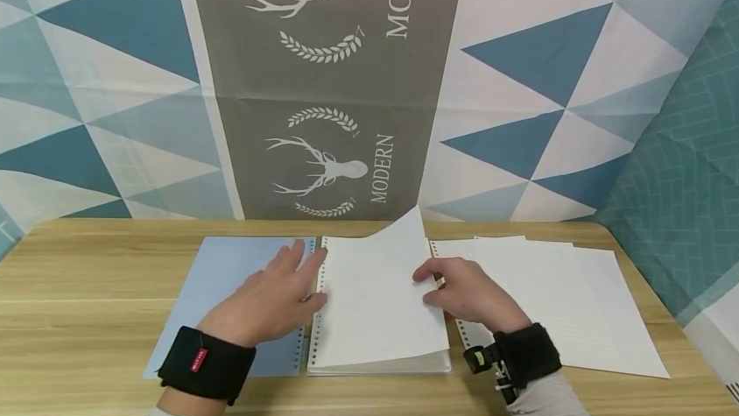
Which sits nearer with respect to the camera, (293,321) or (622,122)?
(293,321)

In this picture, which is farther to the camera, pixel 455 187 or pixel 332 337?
pixel 455 187

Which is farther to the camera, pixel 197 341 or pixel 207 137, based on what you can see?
pixel 207 137

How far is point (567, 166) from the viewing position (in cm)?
65.3

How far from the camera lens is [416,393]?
0.485 m

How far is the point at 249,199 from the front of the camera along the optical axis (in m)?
0.694

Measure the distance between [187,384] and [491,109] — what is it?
0.508 meters

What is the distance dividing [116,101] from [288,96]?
22.7cm

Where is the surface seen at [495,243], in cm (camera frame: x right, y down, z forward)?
(22.0, 6.9, 69.7)

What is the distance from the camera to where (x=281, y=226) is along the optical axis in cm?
71.9

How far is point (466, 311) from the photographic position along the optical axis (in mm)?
428

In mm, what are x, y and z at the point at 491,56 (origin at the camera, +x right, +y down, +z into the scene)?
(156, -216, 515)

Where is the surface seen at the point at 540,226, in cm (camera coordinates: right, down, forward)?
(31.8, 3.9, 73.9)

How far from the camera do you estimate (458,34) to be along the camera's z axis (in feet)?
1.632

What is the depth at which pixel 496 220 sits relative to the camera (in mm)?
744

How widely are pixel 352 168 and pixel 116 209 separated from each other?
0.408 meters

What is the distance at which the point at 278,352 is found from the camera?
1.703 feet

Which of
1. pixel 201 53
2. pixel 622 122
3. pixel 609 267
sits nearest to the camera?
pixel 201 53

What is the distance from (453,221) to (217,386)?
0.491 meters

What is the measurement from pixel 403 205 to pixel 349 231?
4.13 inches

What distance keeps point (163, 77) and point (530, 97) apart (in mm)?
487

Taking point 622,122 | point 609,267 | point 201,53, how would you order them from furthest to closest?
point 609,267 > point 622,122 > point 201,53

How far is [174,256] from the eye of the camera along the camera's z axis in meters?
0.655
